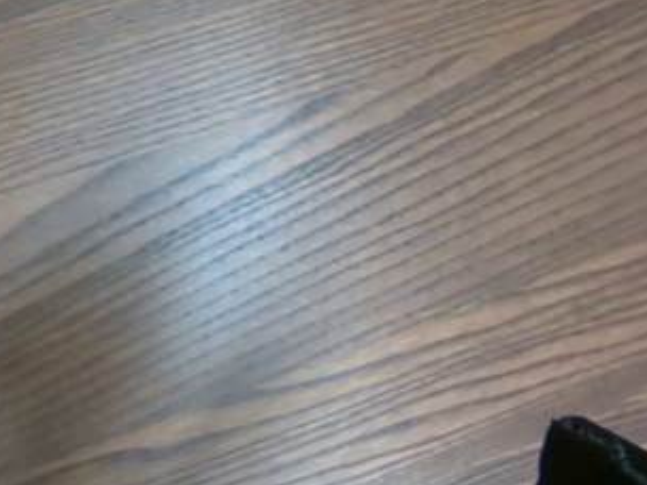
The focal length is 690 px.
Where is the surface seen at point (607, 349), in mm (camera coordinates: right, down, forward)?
(136, 52, 366)

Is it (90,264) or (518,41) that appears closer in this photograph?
(90,264)

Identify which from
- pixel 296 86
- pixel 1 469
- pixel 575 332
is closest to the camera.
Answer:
pixel 1 469

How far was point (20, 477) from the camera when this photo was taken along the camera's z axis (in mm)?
294

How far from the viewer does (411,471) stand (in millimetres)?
338

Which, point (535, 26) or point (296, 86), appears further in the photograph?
point (535, 26)

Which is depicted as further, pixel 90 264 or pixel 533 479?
pixel 533 479

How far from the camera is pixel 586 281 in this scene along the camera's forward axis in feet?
1.200

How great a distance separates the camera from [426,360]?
0.343 m

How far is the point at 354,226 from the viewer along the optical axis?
13.35 inches

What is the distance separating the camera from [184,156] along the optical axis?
321 mm

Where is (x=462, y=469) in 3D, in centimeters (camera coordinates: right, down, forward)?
(6.3, 10.5, 34.4)

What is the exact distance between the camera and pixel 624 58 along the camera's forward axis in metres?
0.380

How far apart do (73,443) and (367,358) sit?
140mm

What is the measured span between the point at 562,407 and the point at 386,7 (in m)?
0.214

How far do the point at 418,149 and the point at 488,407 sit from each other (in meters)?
0.127

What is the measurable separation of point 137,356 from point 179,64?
0.456 ft

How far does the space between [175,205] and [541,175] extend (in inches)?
7.22

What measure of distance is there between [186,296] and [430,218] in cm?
12.5

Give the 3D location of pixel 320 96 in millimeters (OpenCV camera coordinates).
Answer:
(-2, -72, 339)

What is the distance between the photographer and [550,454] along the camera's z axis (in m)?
0.102

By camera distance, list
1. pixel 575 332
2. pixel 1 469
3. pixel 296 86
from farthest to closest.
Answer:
pixel 575 332
pixel 296 86
pixel 1 469

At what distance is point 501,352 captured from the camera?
353mm
